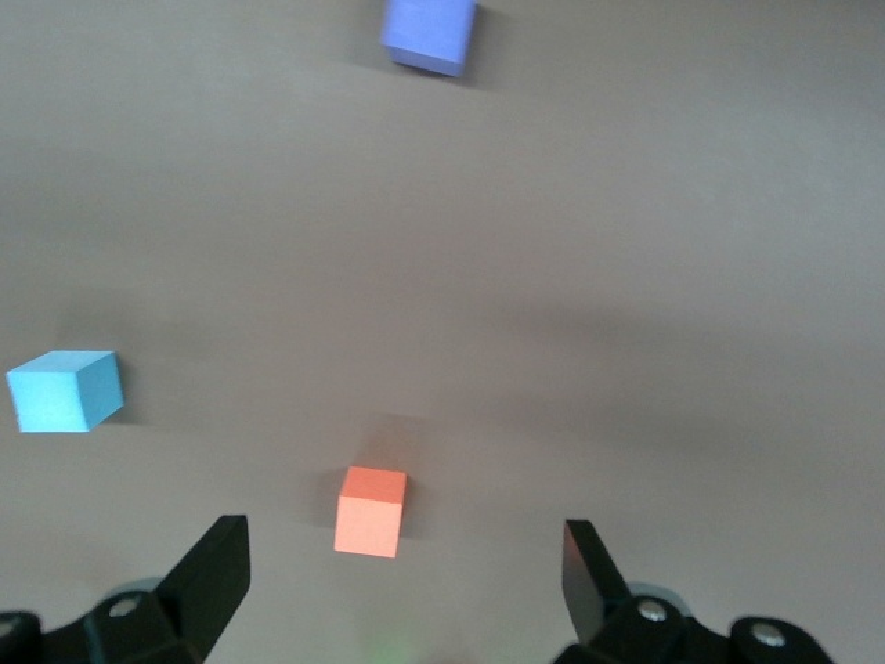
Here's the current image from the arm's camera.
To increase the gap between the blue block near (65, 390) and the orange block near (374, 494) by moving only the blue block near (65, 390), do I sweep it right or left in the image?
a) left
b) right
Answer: a)
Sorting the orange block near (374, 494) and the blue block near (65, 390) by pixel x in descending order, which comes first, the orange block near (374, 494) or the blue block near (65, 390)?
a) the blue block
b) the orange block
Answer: b)
